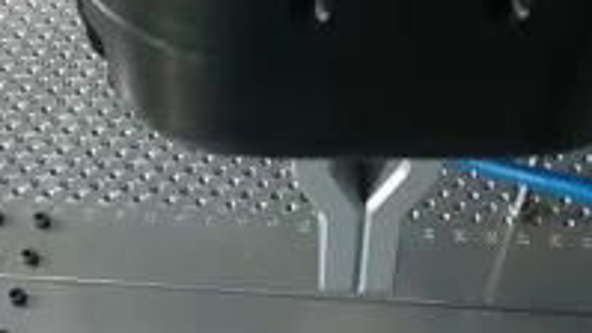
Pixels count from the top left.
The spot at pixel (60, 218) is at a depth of 22.8 inches.
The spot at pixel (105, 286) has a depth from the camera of 21.3 inches.
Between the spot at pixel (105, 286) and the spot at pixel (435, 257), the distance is 8.0 inches.
